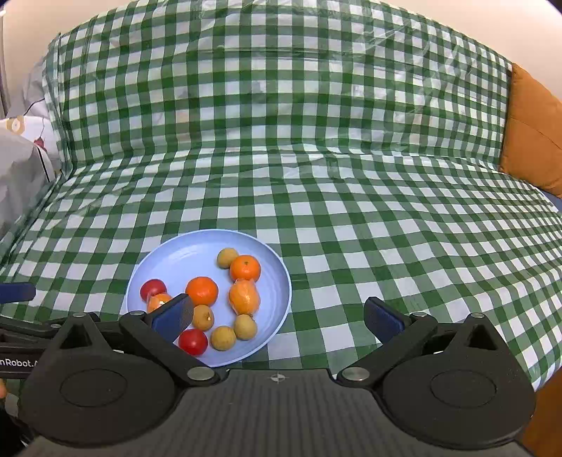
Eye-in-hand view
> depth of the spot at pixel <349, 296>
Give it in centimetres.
About 31.6 centimetres
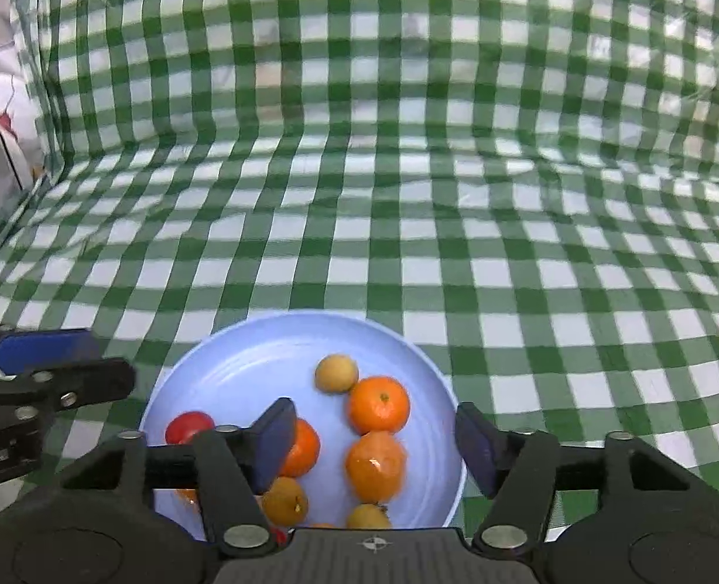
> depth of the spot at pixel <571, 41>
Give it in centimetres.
About 44.3 centimetres
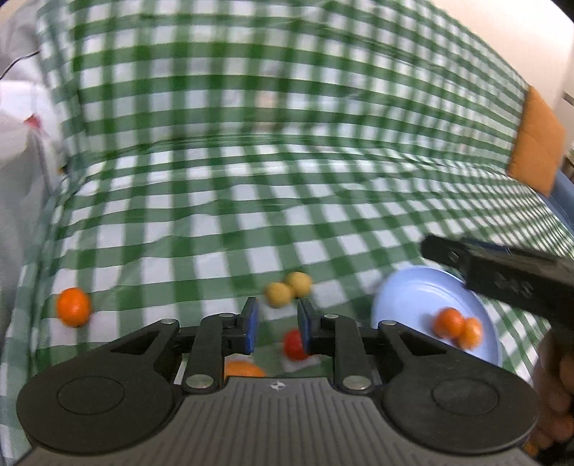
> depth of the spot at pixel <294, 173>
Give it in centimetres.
About 42.9 centimetres
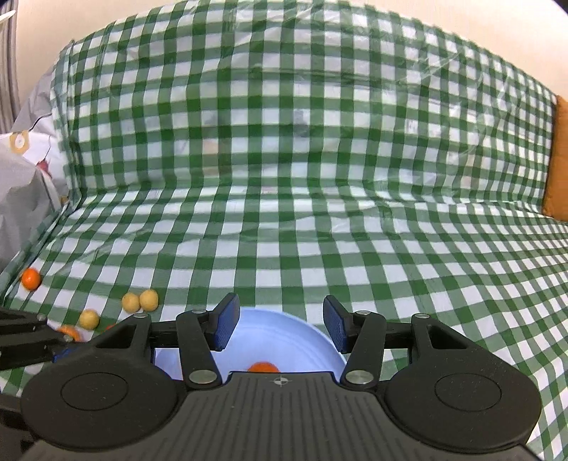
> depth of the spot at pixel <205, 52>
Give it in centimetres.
About 41.7 centimetres
